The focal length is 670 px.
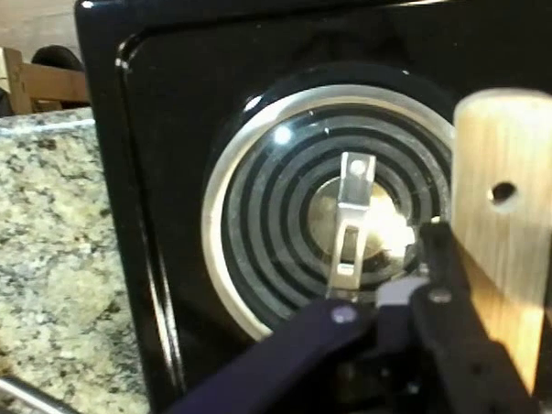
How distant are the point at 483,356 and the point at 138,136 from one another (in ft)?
1.12

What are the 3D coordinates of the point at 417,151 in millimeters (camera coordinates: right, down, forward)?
(84, -33, 390)

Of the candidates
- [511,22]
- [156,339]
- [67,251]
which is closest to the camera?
[511,22]

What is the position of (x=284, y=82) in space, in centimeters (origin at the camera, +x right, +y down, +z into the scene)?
(0.6, -7.4, 40.4)

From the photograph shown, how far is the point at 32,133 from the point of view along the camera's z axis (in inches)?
18.87

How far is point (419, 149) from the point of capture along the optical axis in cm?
39.0

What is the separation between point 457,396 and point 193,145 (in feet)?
1.11

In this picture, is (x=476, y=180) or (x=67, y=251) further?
(x=67, y=251)

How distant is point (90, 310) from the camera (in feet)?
1.61

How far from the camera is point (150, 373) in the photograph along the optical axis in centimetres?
43.0

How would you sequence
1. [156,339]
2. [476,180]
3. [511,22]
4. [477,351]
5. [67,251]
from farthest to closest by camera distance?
[67,251] → [156,339] → [511,22] → [476,180] → [477,351]

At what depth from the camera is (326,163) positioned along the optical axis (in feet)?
1.31

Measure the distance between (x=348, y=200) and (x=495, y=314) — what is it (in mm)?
203

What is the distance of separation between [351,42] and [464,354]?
323 mm

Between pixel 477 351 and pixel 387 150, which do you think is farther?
pixel 387 150

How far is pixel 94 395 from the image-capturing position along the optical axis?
1.634ft

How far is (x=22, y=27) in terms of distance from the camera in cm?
126.9

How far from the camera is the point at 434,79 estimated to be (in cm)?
39.9

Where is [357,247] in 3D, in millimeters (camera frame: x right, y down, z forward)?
(44, 22, 360)

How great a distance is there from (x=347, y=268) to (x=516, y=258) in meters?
0.21

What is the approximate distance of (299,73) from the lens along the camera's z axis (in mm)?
404

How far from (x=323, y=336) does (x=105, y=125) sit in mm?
325

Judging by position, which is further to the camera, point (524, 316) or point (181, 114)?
point (181, 114)
